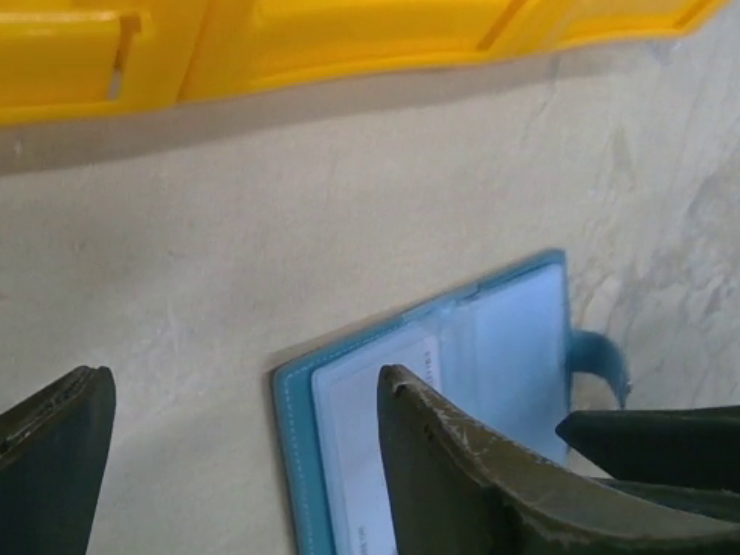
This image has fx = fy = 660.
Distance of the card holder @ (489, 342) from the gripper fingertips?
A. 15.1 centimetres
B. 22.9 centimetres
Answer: A. 15.1 centimetres
